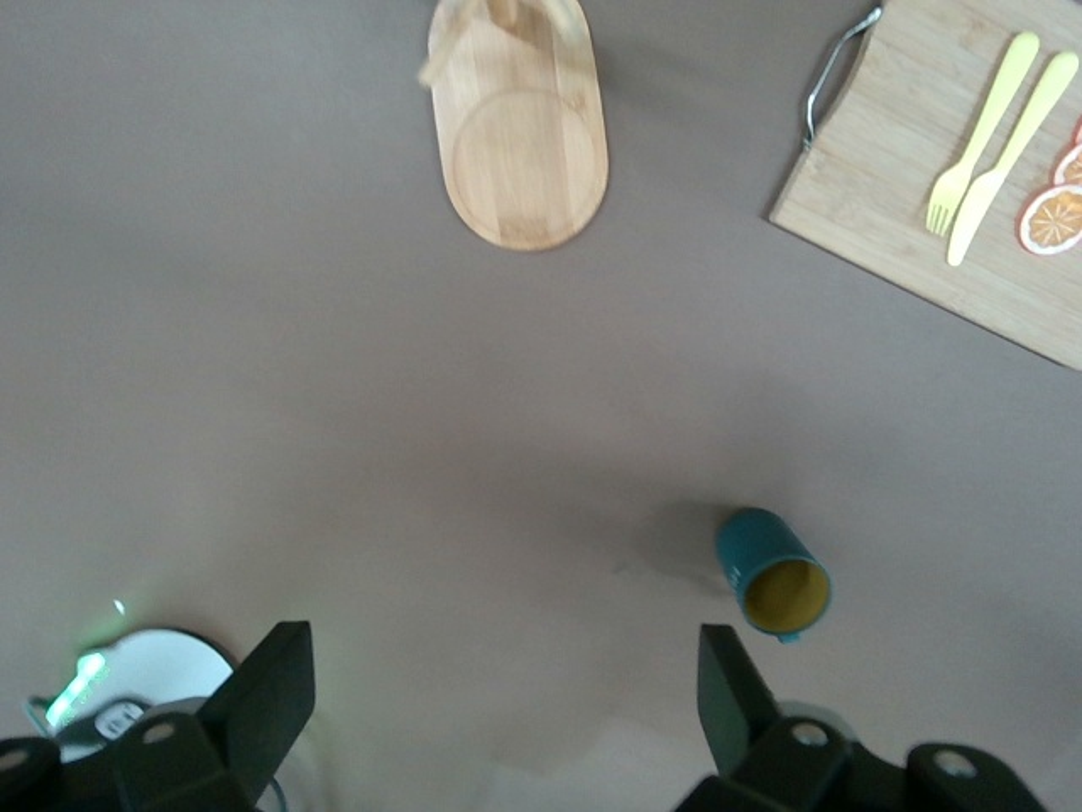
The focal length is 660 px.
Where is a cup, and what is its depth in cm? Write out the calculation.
Location: (780, 582)
Edge pixels: (725, 525), (812, 624)
Span in pixels = √((812 - 725)² + (624 - 525)²) = 132 px
Physical span ≈ 11.7 cm
Depth = focal length · physical span / span in pixels = 660 · 11.7 / 132 = 58.5 cm
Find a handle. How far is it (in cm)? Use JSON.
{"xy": [1023, 49], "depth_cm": 51.6}
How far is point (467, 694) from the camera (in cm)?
71.7
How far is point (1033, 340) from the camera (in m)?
0.597
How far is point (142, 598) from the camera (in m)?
0.675
